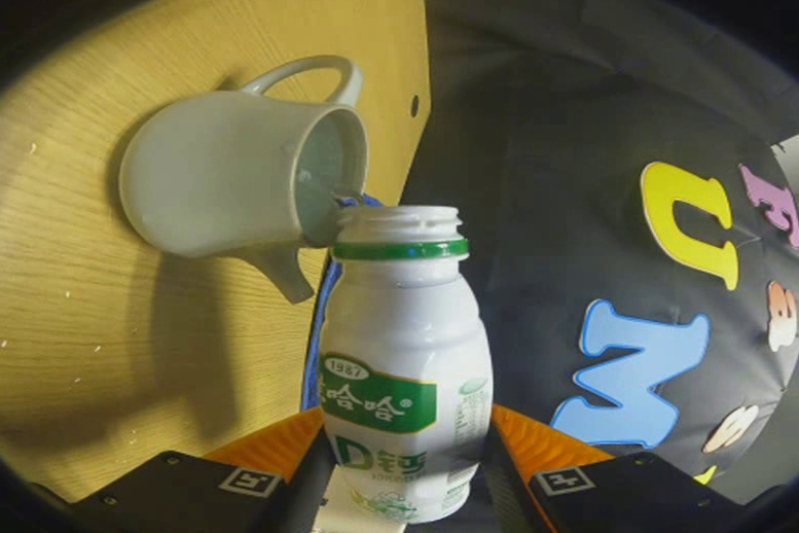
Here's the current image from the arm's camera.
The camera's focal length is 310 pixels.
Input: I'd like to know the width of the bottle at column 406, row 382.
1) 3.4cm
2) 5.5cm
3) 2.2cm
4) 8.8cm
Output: 2)
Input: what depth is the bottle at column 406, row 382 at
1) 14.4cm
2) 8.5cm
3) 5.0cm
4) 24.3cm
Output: 2)
